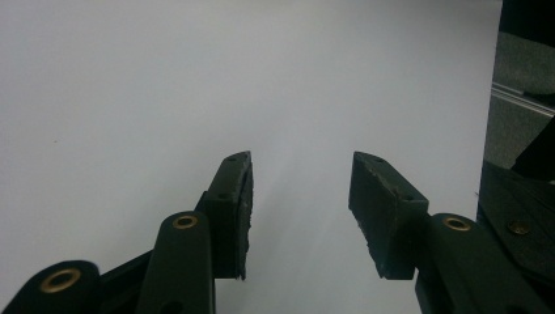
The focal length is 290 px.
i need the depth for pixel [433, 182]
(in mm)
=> 214
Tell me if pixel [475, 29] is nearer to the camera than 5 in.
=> No.
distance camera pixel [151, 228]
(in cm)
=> 18.3
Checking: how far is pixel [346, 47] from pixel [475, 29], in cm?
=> 16.4
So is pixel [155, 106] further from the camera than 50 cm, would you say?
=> No.
